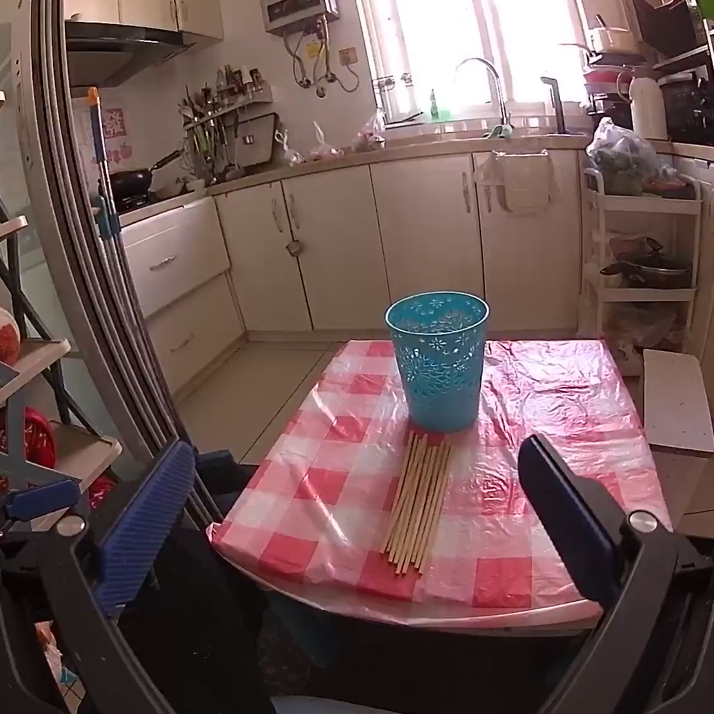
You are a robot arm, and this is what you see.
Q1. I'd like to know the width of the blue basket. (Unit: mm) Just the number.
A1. 110

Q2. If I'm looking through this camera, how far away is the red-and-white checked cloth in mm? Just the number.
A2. 406

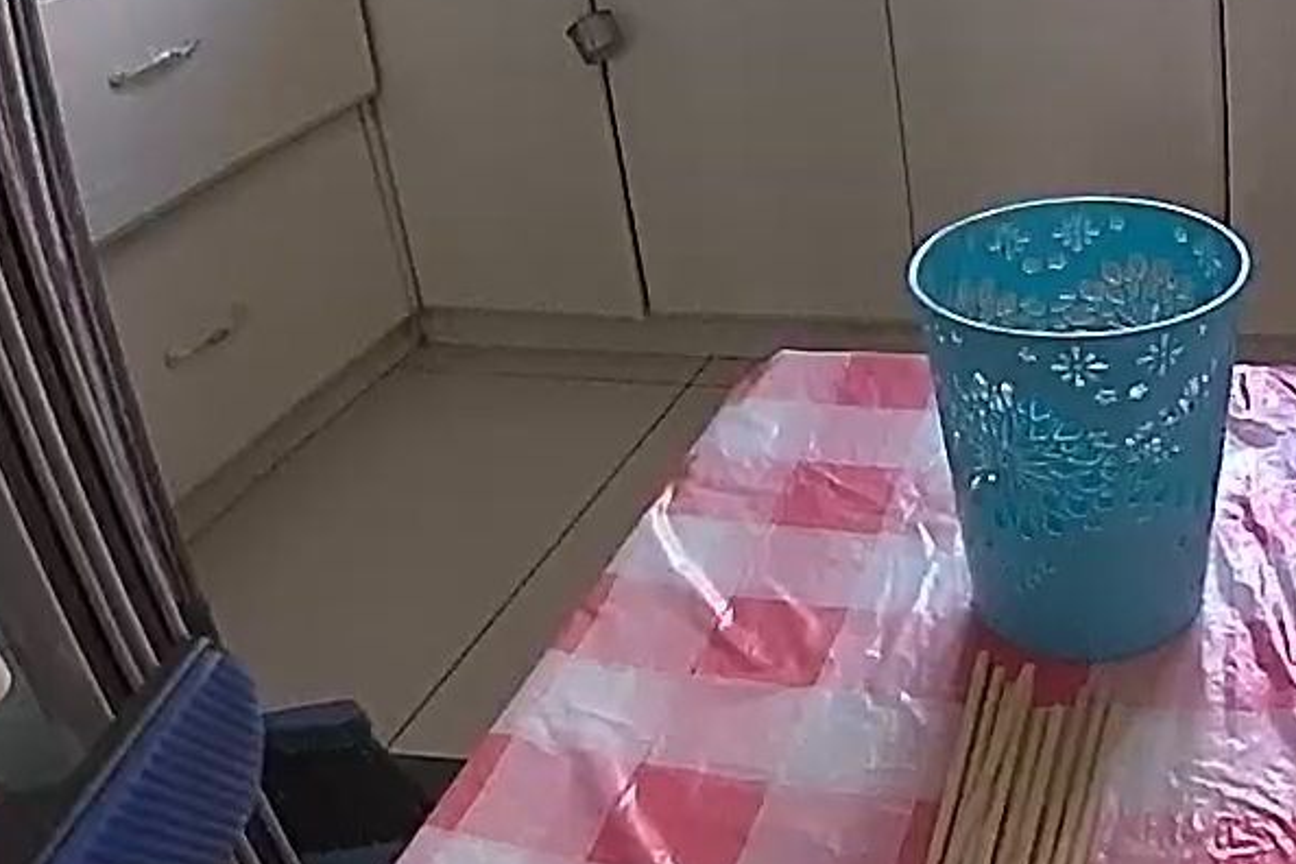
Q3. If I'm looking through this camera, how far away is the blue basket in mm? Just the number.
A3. 574

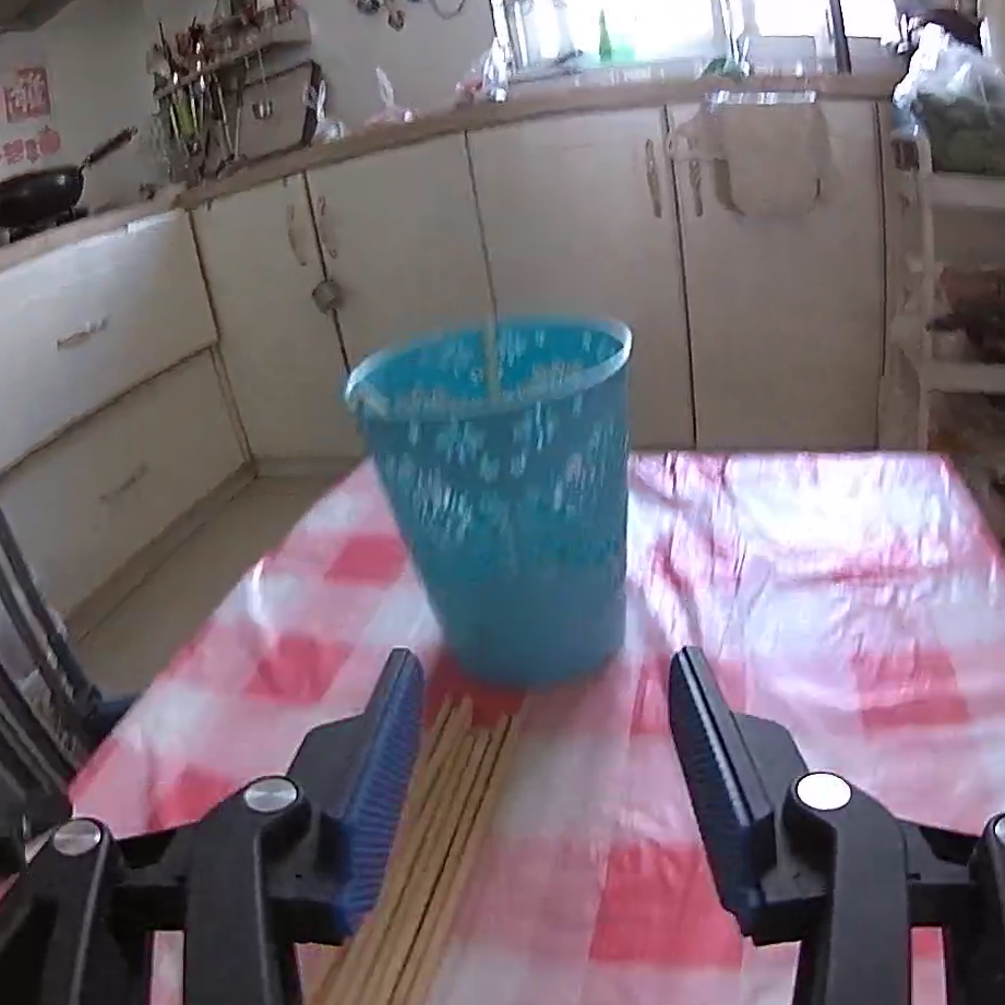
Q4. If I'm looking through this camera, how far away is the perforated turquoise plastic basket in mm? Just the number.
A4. 251

